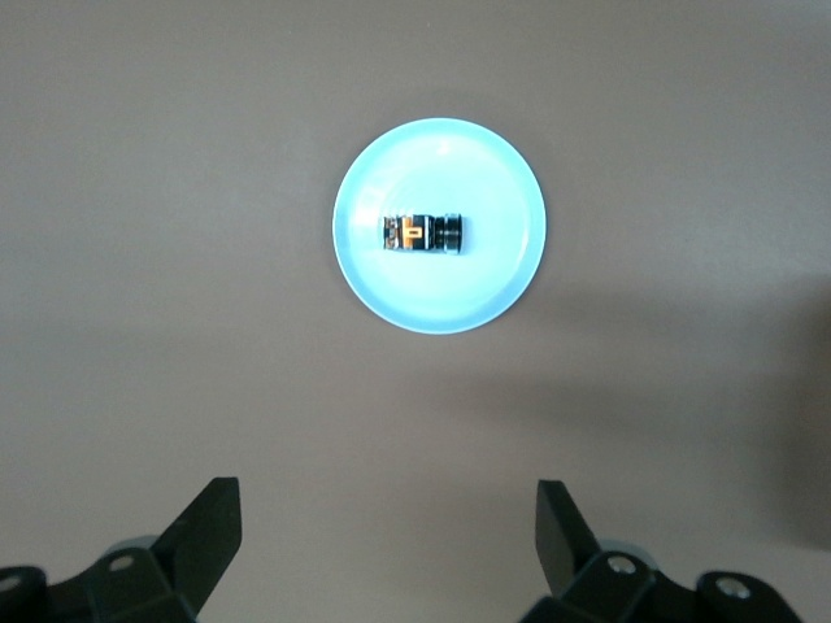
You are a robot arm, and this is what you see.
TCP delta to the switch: 0.011m right, then 0.108m up, then 0.267m forward.
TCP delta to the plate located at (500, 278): 0.082m right, then 0.071m up, then 0.293m forward.
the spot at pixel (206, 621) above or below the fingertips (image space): Below.
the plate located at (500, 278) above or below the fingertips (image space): Above.
